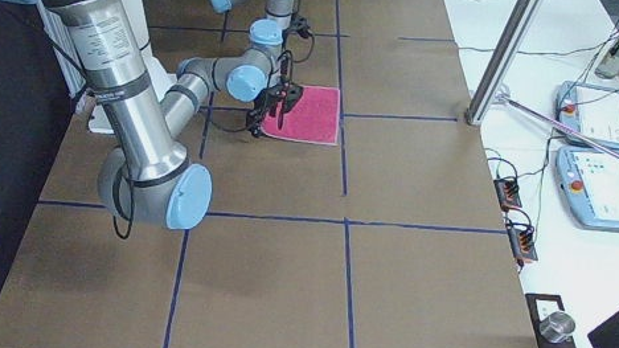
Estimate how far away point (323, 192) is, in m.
1.293
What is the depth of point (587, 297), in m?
1.227
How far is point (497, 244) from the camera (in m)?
1.194
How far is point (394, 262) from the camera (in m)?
1.168
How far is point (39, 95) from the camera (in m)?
1.425
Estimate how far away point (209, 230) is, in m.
1.220
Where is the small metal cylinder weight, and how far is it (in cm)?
(560, 326), 108.8 cm
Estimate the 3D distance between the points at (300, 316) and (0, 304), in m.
0.683
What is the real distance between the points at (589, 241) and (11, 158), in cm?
158.6
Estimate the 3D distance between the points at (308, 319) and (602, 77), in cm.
148.0
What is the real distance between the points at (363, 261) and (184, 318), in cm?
44.3
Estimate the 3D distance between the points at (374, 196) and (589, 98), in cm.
107.0
